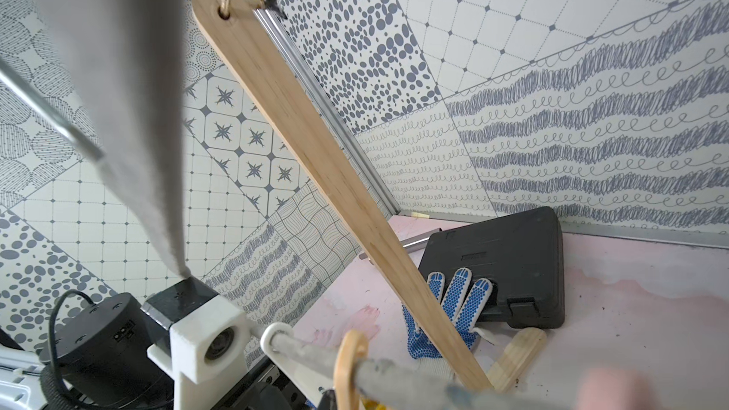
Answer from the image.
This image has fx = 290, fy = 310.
Input: How far is the peach peg near (351, 389) from the end of the gripper fingers?
Output: ~27 mm
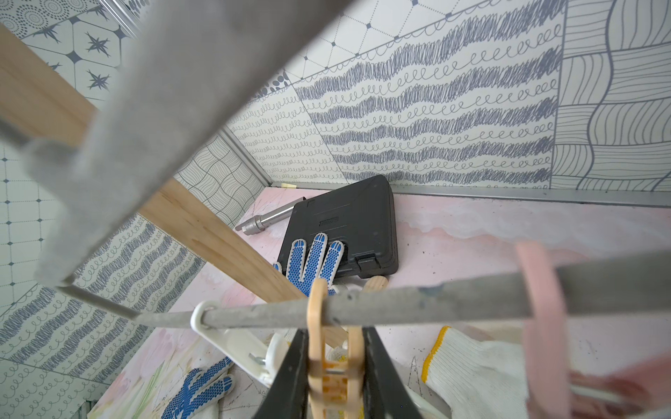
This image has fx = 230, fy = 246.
Input: How far is the orange peg near (313, 311) from the end of the gripper fingers?
Output: ~31 mm
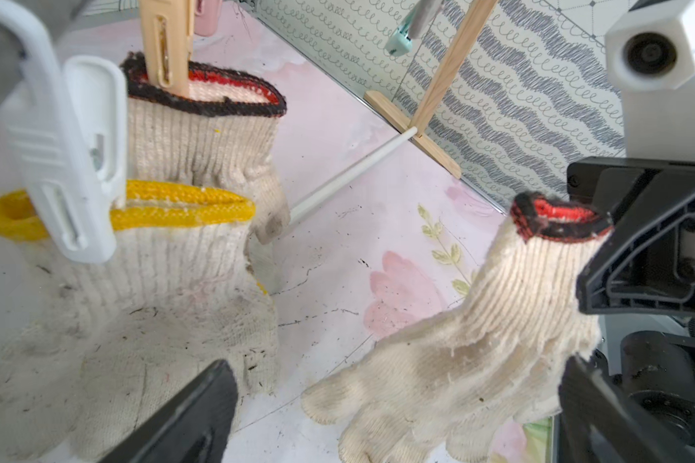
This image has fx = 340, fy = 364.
Input: How far is the beige peg near (167, 0) from the end of the gripper fingers?
Output: ~143 mm
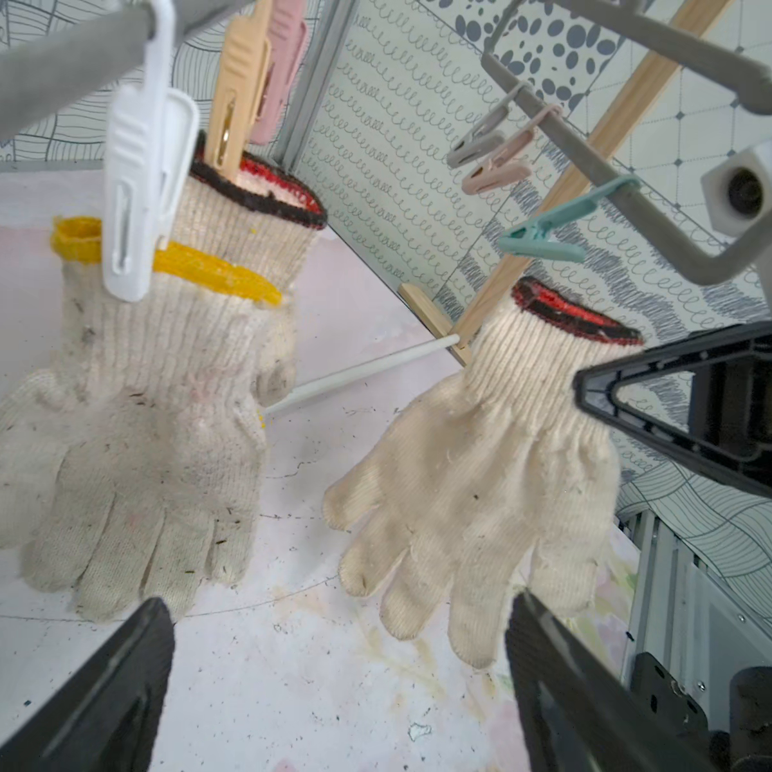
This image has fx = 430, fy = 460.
Input: How far is the white peg near (138, 181) from the end of the gripper fingers?
Output: ~114 mm
